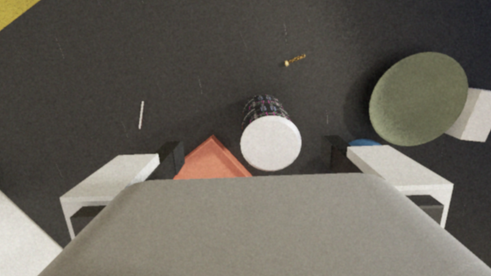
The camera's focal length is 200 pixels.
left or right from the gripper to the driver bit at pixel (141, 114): Left.
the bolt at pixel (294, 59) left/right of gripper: Right.
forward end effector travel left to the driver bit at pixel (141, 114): 20.2 cm.
